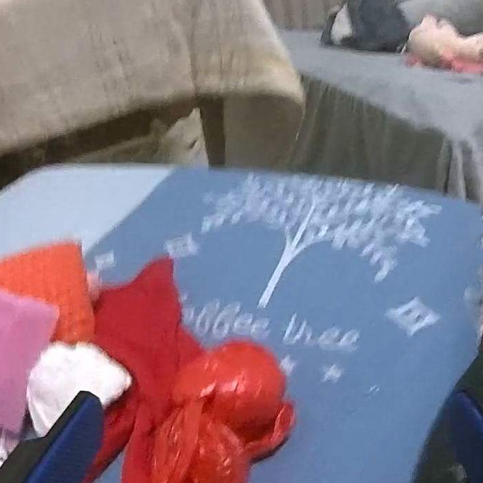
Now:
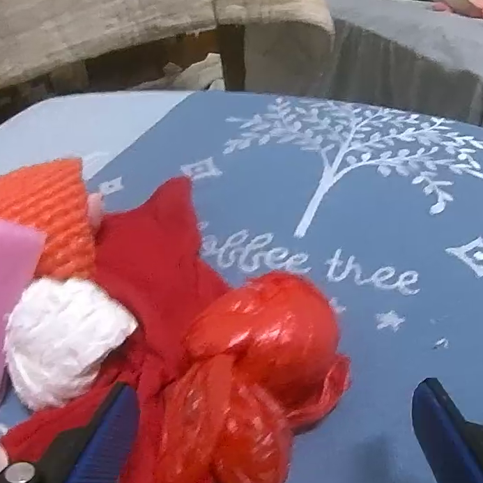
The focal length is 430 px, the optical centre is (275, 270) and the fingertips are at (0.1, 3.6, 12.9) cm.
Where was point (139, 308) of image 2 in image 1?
[132, 366]
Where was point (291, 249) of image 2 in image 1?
[255, 316]
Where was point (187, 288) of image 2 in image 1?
[171, 350]
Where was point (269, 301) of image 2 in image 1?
[230, 361]
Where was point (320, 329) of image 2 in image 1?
[268, 382]
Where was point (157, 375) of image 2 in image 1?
[148, 418]
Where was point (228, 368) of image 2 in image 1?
[199, 411]
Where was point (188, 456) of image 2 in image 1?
[171, 475]
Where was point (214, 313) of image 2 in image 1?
[189, 370]
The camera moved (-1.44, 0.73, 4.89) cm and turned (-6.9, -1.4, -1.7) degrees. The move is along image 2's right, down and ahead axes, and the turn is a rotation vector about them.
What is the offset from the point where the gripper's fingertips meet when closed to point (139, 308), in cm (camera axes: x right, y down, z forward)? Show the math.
Match in image 1: (132, 366)
Lens distortion: too large to triangulate
Depth by eye ≈ 17.5 cm
Right of the camera ≈ -5.8 cm
Down from the camera ≈ 1.6 cm
From the fingertips = (right, down, depth) - fingertips = (-5.8, 1.6, 17.5) - (0.1, 3.6, 12.9) = (-5.9, -2.0, 4.6) cm
Would closing now pinch that exact spot? no
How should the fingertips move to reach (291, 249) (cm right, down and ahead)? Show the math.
Match in image 1: (255, 316)
Lens distortion: small
With the camera's turn undone = (255, 316) rotated by (6.9, 1.4, 1.7) degrees = (265, 264)
Disparity in x = 265 - 291 = -26 px
Pixels from centre = 265 - 275 = -10 px
Depth = (focal length · move right - pixels from centre · move ahead) / disparity = (430 · (-1.44) - (-10) · 4.89) / (-26) = (-619.2 - (-48.9)) / (-26) = -570.3 / (-26) = 21.9 cm
Right of the camera = (x - centre x) · depth / focal length = (291 - 275) · 21.9 / 430 = 0.8 cm
Down from the camera = (y - centre y) · depth / focal length = (249 - 270) · 21.9 / 430 = -1.1 cm
From the fingertips = (right, down, depth) - fingertips = (0.8, -1.1, 21.9) - (0.1, 3.6, 12.9) = (0.7, -4.7, 9.0) cm
Would closing now pinch that exact spot? no
